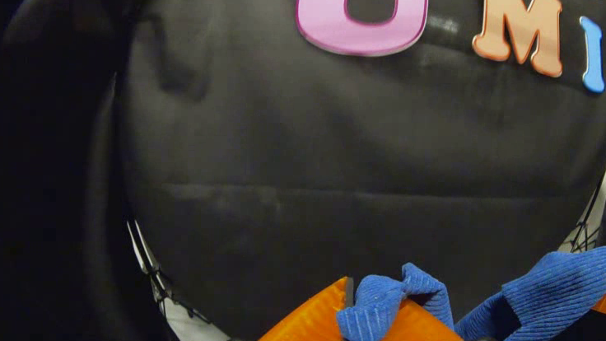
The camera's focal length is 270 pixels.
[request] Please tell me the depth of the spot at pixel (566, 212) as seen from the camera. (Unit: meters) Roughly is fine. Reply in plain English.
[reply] Relative to the camera, the spot at pixel (566, 212) sits at a depth of 0.46 m.
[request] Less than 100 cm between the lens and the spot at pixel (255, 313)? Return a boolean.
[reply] True
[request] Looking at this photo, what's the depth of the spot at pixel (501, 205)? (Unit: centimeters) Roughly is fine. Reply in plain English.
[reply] From the viewpoint of this photo, the spot at pixel (501, 205) is 48 cm away.
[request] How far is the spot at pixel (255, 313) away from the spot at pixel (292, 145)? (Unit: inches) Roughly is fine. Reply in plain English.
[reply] Going straight from the spot at pixel (255, 313) to the spot at pixel (292, 145) covers 18 in.
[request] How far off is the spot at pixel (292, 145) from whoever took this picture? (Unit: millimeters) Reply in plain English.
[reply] In this image, the depth of the spot at pixel (292, 145) is roughly 469 mm.
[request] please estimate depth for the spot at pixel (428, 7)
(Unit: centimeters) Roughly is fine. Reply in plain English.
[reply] In camera coordinates, the spot at pixel (428, 7) has a depth of 38 cm.
